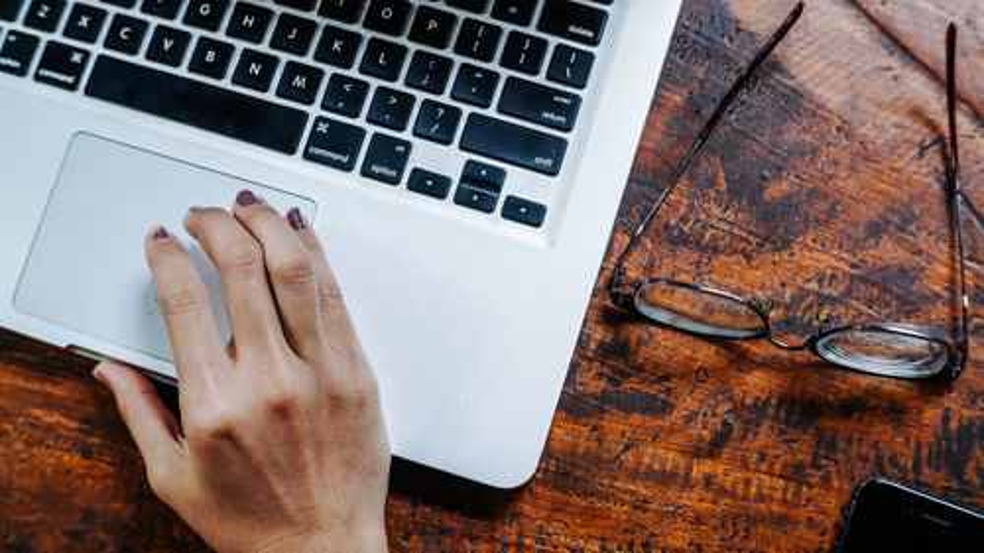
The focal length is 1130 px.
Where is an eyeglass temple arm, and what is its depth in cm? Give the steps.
Location: (955, 184)
Endpoints: (951, 22), (963, 368)
Size in the image = √((963 − 951)² + (368 − 22)²) = 346 px
Actual size ≈ 14.9 cm
Distance = focal length × actual size ÷ size in the image = 1130 × 14.9 ÷ 346 = 48.7 cm
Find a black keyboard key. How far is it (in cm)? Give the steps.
Location: (197, 105)
Endpoints: (91, 75), (302, 132)
Size in the image = √((302 − 91)² + (132 − 75)²) = 219 px
Actual size ≈ 9.2 cm
Distance = focal length × actual size ÷ size in the image = 1130 × 9.2 ÷ 219 = 47.5 cm
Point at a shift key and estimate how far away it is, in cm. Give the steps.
Location: (514, 144)
Endpoints: (465, 130), (561, 158)
Size in the image = √((561 − 465)² + (158 − 130)²) = 100 px
Actual size ≈ 4.1 cm
Distance = focal length × actual size ÷ size in the image = 1130 × 4.1 ÷ 100 = 46.3 cm
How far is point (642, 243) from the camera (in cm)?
50.4
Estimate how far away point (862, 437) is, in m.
0.49
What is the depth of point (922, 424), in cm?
49.4
